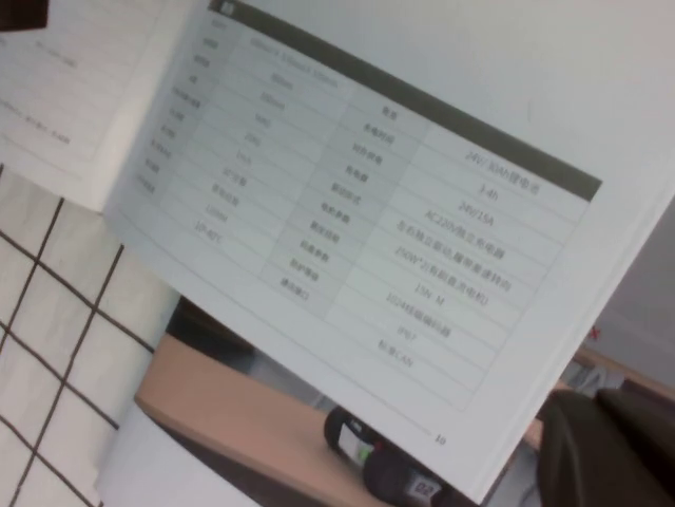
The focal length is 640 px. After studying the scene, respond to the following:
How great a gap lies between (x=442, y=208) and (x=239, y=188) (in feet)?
0.264

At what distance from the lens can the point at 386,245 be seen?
23.9 centimetres

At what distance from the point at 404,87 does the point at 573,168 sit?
6.7 cm

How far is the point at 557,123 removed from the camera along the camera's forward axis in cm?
22.2

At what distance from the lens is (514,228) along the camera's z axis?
0.736ft

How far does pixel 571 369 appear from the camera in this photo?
218 millimetres

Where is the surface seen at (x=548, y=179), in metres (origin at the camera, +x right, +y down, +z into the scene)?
(0.073, -0.030, 0.221)

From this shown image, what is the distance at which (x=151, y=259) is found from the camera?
0.891 ft

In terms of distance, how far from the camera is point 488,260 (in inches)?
8.93

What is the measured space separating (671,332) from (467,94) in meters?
0.106

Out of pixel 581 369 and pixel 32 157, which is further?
pixel 32 157

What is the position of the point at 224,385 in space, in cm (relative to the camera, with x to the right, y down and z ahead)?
(-4.7, 5.0, 27.1)

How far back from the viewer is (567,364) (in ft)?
0.716

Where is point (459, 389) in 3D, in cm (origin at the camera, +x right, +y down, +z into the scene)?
(4.4, 4.3, 22.8)

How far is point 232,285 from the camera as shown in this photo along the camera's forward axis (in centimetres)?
25.0

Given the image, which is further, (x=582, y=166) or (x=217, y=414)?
(x=217, y=414)

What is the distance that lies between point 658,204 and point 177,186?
18.1 cm

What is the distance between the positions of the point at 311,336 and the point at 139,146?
12.2cm

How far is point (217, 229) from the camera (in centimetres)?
25.6

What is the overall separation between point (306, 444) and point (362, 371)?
4.3 centimetres

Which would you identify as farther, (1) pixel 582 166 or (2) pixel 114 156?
(2) pixel 114 156
